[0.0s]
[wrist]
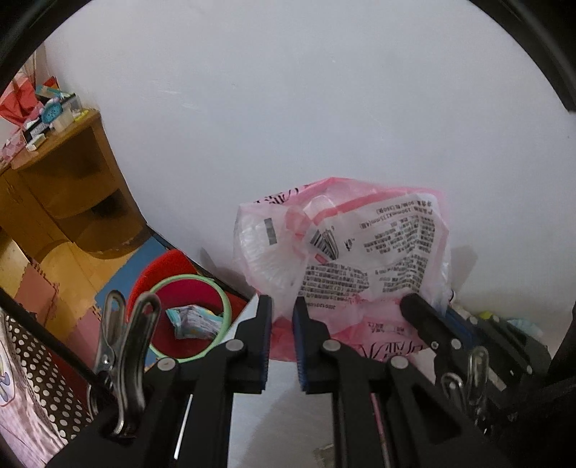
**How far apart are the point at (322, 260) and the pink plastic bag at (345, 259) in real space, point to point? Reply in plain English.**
The distance of the point at (322, 260) from the pink plastic bag at (345, 259) is about 1.5 centimeters.

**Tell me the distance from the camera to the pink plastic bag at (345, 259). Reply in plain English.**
The pink plastic bag at (345, 259) is at a depth of 12.7 centimeters.

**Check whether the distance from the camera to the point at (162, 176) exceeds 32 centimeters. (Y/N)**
Y

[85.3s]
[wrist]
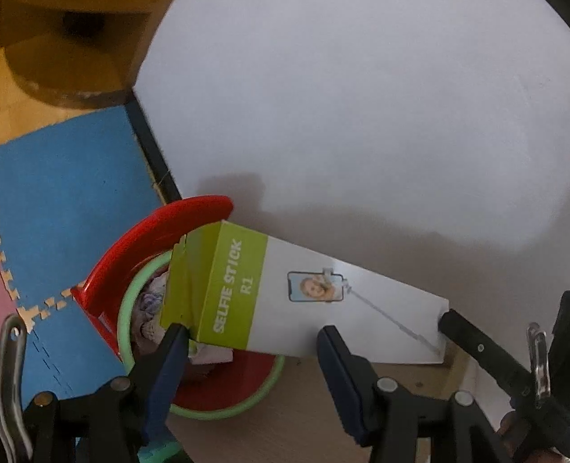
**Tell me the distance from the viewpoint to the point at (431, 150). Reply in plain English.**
Looking through the camera, the point at (431, 150) is about 27.7 centimeters away.

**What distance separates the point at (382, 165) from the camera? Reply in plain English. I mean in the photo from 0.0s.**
Along the camera's viewing axis, the point at (382, 165) is 21.2 centimeters out.

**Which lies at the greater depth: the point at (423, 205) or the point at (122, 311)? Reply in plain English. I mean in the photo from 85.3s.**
When the point at (423, 205) and the point at (122, 311) are compared by camera distance, the farther is the point at (423, 205).

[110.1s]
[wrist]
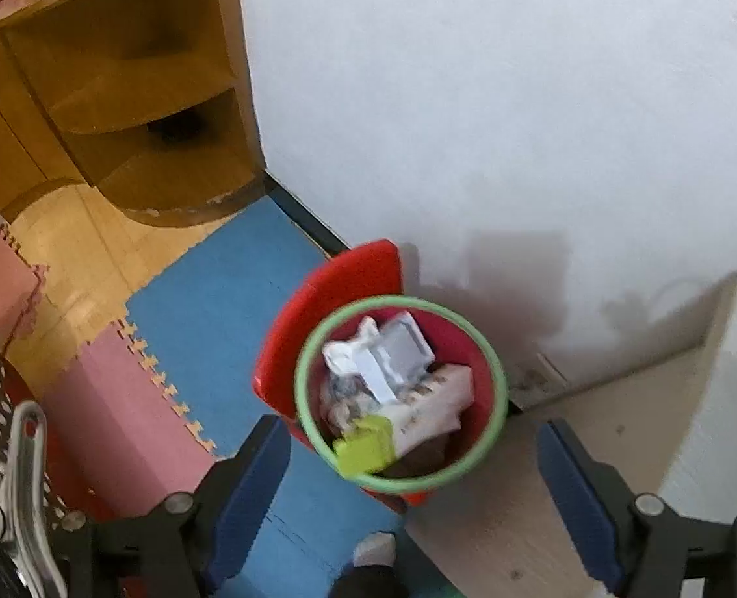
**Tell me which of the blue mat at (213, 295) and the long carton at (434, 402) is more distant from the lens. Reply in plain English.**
Between the blue mat at (213, 295) and the long carton at (434, 402), the one lying at greater depth is the blue mat.

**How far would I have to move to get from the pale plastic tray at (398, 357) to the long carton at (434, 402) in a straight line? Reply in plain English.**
The estimated distance from the long carton at (434, 402) to the pale plastic tray at (398, 357) is 7.0 centimeters.

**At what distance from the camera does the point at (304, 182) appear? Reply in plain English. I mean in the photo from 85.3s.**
The camera's distance to the point at (304, 182) comes out to 43.0 centimeters.

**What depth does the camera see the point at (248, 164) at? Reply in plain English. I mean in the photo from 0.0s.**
By my estimate, the point at (248, 164) is 32.4 centimeters from the camera.

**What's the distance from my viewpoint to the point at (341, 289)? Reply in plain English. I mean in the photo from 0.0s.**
Looking through the camera, the point at (341, 289) is about 12.8 centimeters away.

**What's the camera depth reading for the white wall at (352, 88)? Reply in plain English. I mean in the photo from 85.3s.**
The camera is separated from the white wall at (352, 88) by 30.8 centimeters.

